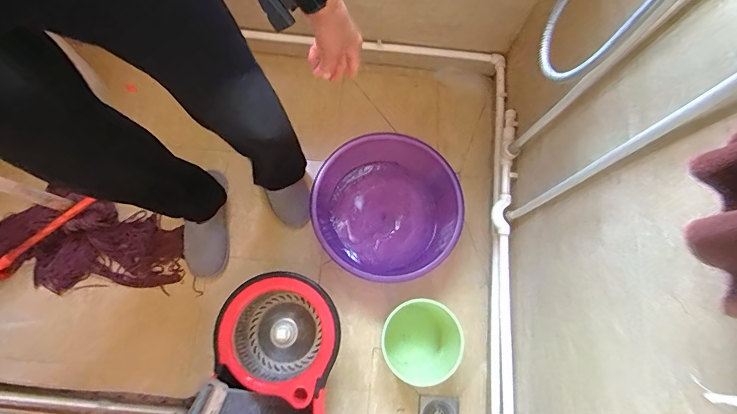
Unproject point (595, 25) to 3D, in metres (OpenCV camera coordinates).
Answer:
(0.417, -0.333, 0.725)

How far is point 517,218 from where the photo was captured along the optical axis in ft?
2.911

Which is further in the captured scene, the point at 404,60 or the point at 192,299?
the point at 404,60

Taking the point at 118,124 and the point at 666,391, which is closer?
the point at 666,391

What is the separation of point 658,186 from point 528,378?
45.9 centimetres

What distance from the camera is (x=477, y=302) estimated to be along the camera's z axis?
103.4 cm

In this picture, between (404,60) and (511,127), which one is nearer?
(511,127)

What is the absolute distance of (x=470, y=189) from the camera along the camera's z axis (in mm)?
1153

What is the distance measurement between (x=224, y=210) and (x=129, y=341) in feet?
1.295

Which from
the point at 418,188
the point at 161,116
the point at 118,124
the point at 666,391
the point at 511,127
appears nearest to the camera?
the point at 666,391

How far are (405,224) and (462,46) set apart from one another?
0.549 metres

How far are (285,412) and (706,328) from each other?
2.495ft

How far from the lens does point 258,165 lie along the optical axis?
102.8cm

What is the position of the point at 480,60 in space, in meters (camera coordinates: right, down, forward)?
(0.339, -0.442, 1.194)

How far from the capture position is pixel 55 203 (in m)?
0.914

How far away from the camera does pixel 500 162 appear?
972mm

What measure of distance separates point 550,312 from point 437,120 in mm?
690

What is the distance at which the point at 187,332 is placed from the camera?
3.260 ft

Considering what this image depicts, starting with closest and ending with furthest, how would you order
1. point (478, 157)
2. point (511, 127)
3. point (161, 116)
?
point (161, 116), point (511, 127), point (478, 157)

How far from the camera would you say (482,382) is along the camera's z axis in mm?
972

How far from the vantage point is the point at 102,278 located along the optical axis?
1004 mm

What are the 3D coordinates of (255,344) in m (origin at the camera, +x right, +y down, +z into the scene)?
(-0.253, 0.308, 0.883)

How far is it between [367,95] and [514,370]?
841 millimetres
